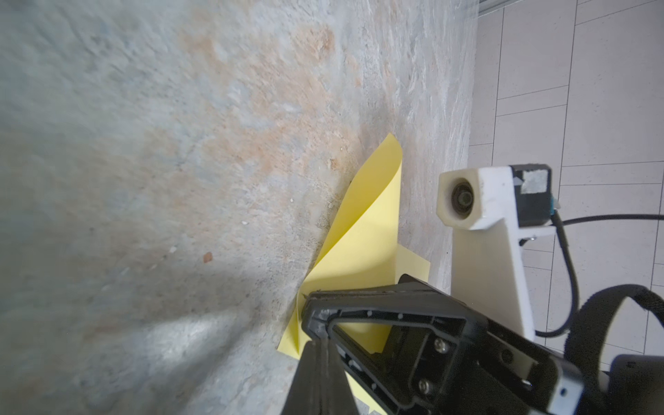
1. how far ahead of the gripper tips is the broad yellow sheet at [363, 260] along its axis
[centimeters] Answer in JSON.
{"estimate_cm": 4.8}
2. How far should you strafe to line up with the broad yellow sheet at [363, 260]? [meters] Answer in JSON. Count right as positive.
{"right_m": 0.024}
